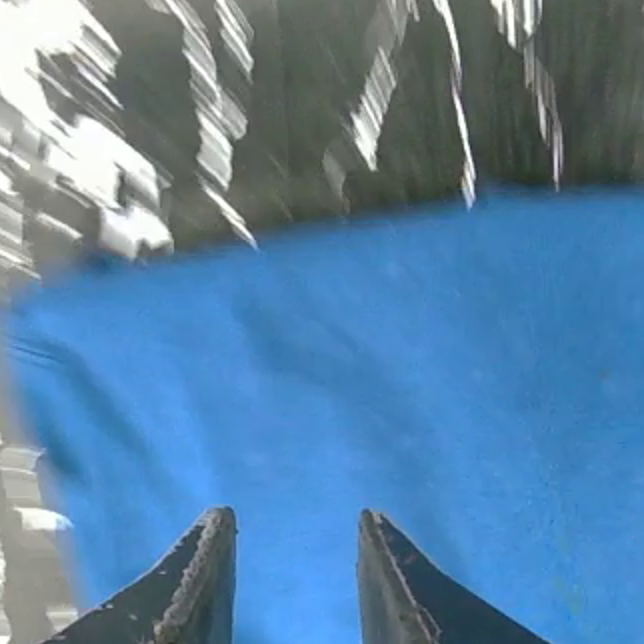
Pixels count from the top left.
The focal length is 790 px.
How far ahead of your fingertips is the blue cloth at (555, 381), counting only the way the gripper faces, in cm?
6.0
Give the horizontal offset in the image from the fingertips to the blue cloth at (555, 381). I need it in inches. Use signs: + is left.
-2.7
